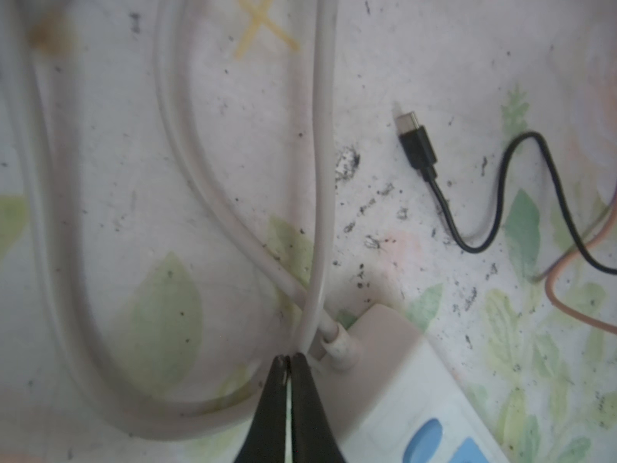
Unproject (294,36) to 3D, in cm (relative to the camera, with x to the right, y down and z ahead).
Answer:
(-0.6, -6.8, 9.4)

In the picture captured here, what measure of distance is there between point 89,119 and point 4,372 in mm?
76

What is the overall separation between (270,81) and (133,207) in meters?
0.063

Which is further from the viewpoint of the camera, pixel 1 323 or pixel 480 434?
pixel 480 434

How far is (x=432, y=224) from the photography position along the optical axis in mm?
131

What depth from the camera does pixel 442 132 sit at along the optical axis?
0.127 metres

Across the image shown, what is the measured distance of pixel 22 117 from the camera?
0.209ft

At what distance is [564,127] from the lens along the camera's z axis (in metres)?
0.162

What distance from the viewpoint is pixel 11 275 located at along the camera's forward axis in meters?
0.071

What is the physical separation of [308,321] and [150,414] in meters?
0.063

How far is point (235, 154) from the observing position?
91 millimetres

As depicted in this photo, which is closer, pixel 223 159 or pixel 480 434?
pixel 223 159

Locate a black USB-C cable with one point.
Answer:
(417, 144)

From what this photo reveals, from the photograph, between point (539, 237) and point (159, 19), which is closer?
point (159, 19)

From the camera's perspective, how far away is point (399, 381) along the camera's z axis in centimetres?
9.5

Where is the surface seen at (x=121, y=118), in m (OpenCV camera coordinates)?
(-0.059, -0.033, 0.076)

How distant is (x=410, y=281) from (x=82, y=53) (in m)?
0.148

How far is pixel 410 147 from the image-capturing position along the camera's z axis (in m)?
0.117

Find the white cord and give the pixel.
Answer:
(321,201)
